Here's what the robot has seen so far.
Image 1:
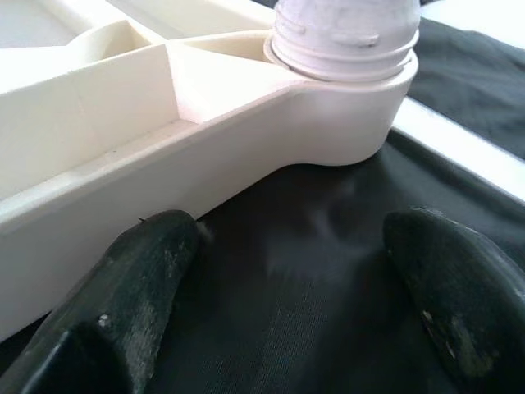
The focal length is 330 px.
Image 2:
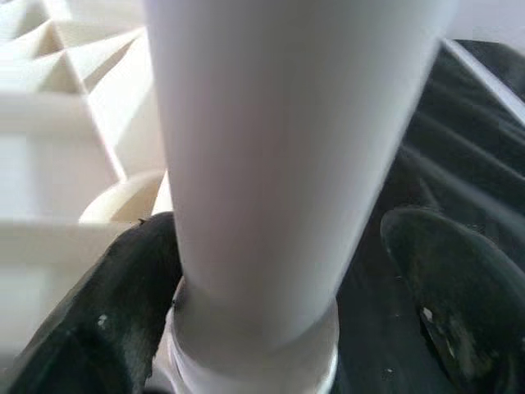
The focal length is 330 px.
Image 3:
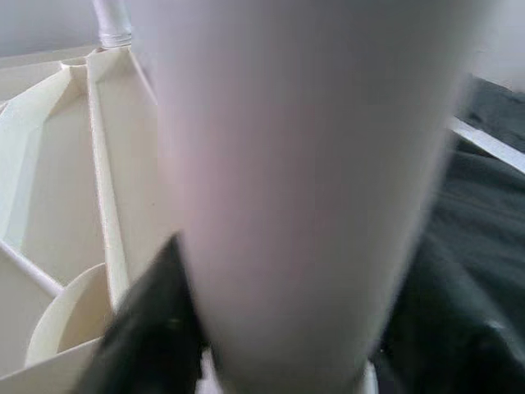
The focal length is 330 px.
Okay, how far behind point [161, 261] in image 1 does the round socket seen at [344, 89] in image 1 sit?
2.8cm
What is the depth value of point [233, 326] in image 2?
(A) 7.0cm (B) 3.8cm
(A)
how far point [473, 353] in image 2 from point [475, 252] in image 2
2.0cm
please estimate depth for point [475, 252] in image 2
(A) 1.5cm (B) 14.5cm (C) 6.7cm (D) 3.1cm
(C)
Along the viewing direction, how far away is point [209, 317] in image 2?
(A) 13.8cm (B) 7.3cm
(B)
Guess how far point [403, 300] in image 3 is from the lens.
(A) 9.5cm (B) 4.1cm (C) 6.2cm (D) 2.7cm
(C)
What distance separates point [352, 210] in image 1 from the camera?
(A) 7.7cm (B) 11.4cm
(B)
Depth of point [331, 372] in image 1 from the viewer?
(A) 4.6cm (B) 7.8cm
(B)
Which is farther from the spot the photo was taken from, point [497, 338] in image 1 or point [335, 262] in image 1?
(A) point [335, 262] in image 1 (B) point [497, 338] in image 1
(A)
